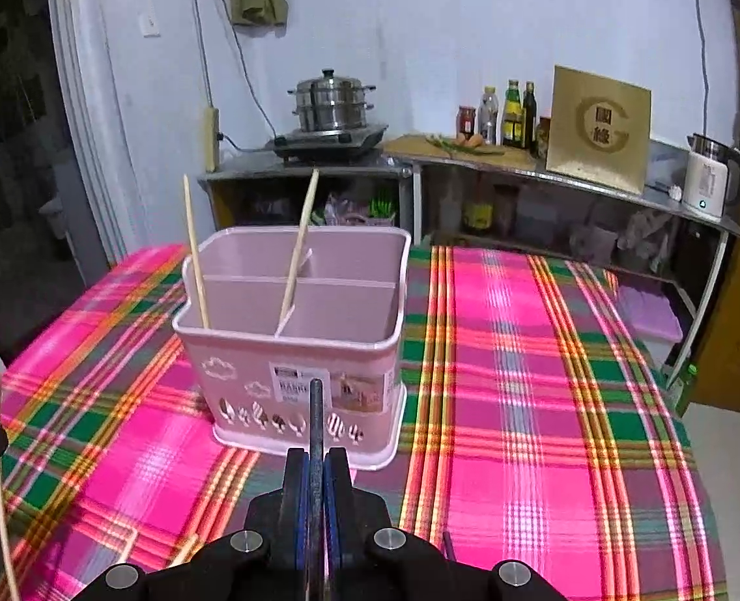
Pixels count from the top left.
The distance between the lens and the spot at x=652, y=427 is 28.1 cm.
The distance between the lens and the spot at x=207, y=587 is 5.4 cm.
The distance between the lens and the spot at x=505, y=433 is 29.3 cm.
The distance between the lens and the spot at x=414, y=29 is 127.0 cm.
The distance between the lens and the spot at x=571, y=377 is 34.6 cm.
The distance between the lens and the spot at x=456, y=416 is 31.0 cm.
